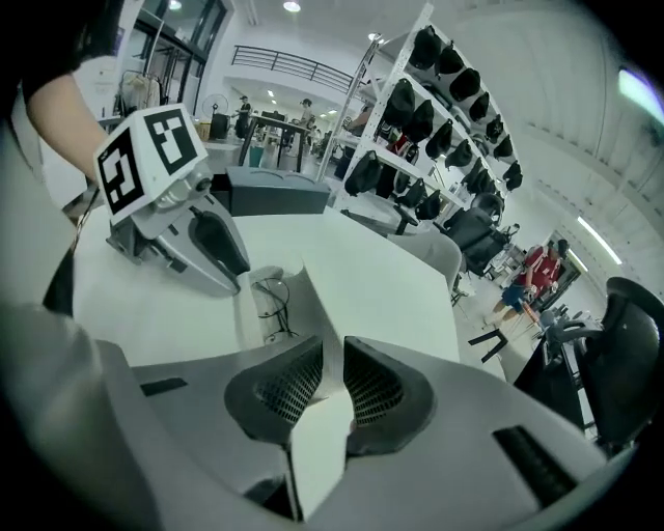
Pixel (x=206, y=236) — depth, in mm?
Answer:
around 167 mm
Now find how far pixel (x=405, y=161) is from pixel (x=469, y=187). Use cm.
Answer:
around 77 cm
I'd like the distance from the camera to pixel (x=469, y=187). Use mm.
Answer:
around 1036 mm
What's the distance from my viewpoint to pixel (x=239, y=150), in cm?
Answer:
around 310 cm
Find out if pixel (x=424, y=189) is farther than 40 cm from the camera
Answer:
yes
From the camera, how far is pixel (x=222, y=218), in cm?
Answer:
around 17 cm
